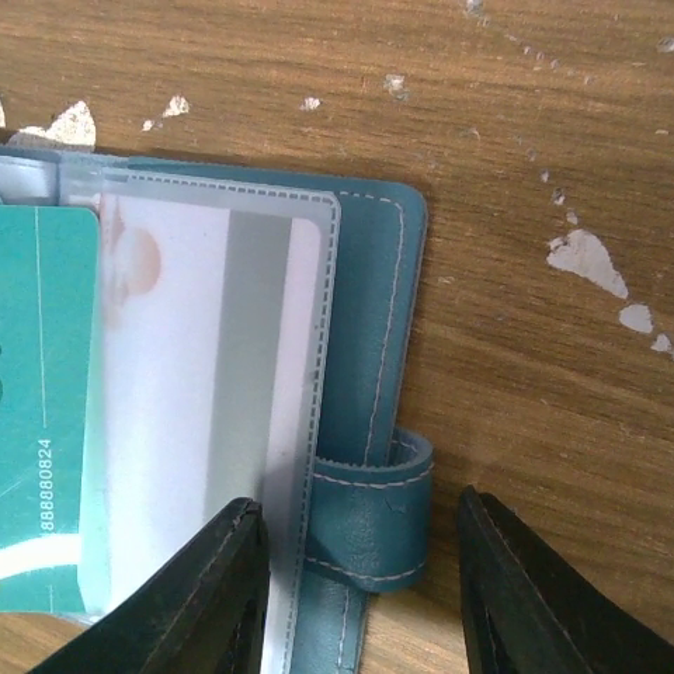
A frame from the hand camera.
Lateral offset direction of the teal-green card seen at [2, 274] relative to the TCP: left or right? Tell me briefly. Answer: From what I can see, left.
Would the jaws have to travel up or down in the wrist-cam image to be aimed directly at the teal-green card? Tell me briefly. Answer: In the picture, up.
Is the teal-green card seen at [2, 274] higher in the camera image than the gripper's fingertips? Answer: Yes.
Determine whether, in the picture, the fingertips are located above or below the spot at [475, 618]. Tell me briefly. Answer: The fingertips appear above the spot at [475, 618] in the picture.
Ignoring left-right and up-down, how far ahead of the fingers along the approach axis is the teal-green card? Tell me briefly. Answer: Approx. 2.9 centimetres.
